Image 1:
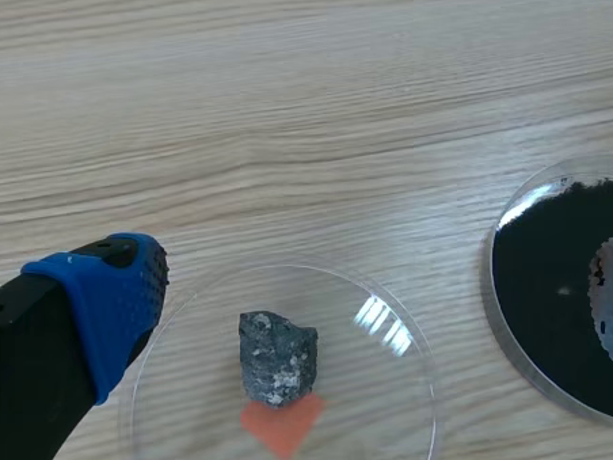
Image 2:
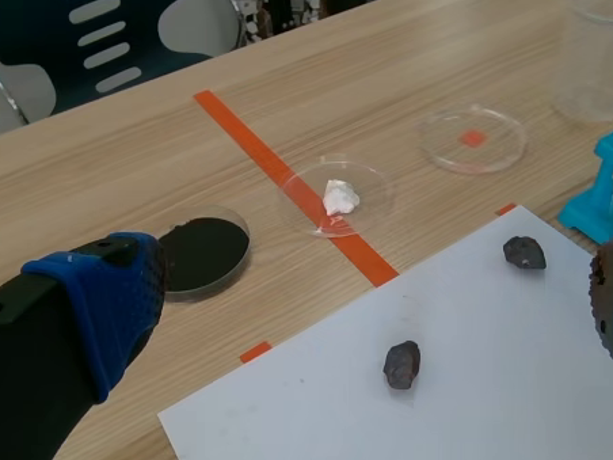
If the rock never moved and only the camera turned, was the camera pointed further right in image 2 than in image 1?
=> No
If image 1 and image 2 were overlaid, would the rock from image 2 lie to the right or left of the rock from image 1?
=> Right
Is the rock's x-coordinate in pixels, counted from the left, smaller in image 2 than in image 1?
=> No
